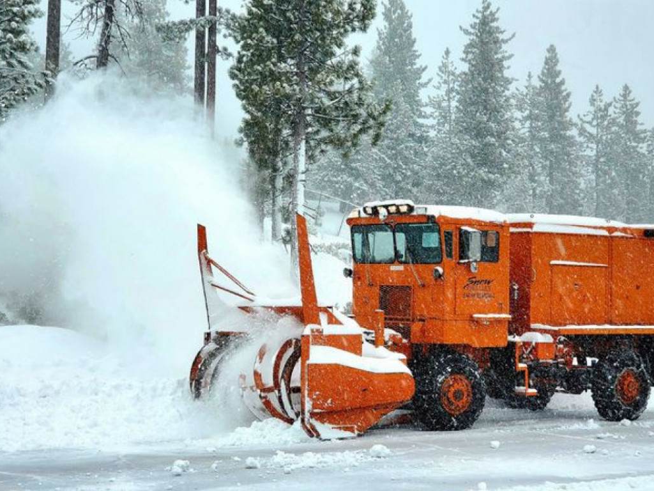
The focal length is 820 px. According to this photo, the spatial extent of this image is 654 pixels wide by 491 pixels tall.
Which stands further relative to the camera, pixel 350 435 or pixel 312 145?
pixel 312 145

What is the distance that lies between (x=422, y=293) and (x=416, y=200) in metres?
40.9

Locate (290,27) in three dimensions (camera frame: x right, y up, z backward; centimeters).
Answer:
(-100, 592, -2231)

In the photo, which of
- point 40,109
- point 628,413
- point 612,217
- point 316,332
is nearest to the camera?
point 316,332

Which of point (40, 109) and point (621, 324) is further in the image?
point (40, 109)

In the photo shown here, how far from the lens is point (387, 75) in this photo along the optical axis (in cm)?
6116

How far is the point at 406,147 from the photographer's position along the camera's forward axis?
52631 millimetres

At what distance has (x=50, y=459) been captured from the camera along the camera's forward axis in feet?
30.0

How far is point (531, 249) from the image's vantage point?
12984 millimetres

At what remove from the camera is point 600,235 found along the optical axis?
13.9 meters

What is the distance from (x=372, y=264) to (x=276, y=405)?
2.94 metres

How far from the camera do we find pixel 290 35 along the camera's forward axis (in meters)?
22.4

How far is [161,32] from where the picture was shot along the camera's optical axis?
1094 inches

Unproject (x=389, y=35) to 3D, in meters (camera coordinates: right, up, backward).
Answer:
(4.73, 15.94, -62.50)

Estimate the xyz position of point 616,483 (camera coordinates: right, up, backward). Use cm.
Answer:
(281, -230, -798)

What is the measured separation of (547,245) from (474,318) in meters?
2.08

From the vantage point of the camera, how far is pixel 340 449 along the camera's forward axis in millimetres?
9767

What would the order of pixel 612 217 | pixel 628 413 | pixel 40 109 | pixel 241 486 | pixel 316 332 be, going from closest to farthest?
pixel 241 486
pixel 316 332
pixel 628 413
pixel 40 109
pixel 612 217

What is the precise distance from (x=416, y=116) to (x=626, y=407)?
45.6m

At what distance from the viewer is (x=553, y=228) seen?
13229mm

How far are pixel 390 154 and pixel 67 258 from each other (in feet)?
116

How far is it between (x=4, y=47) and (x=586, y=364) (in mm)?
19353

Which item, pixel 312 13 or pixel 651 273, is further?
pixel 312 13
